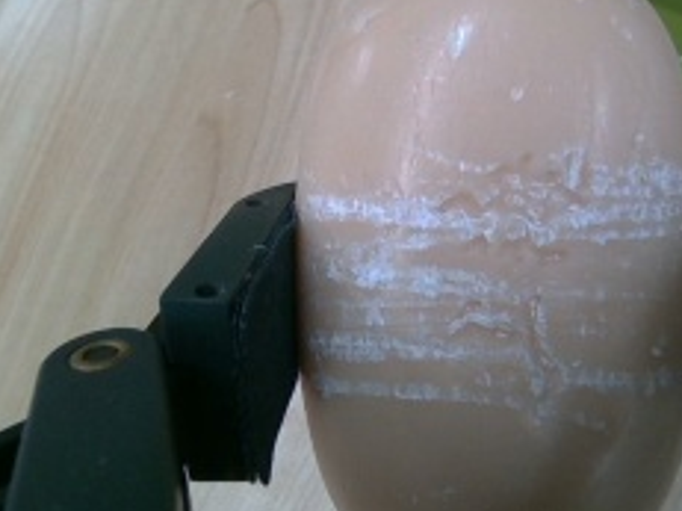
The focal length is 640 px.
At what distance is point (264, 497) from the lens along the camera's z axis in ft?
0.637

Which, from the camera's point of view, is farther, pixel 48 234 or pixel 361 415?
pixel 48 234

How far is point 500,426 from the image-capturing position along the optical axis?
76 mm

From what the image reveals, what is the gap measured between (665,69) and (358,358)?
0.179 feet

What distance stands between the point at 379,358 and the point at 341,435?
0.012 metres

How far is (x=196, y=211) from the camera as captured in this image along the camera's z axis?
0.208m

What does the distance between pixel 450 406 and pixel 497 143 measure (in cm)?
3.2

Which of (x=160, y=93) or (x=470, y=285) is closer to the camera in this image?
(x=470, y=285)

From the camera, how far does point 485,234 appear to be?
0.075 meters

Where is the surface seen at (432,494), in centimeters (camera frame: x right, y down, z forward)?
(1.1, 2.9, 7.9)

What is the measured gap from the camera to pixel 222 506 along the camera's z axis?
0.197m

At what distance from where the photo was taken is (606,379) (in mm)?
74

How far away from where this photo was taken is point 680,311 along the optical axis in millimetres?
77

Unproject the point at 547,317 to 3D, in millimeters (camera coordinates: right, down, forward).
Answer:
(25, 7, 74)

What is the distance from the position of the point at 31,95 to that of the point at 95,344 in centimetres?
17.8

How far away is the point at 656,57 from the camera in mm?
77

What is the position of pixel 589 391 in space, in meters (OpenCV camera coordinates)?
(0.030, 0.016, 0.074)

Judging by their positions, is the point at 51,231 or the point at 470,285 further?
the point at 51,231

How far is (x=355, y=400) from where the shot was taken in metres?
0.082

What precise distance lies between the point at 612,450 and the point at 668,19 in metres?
0.140
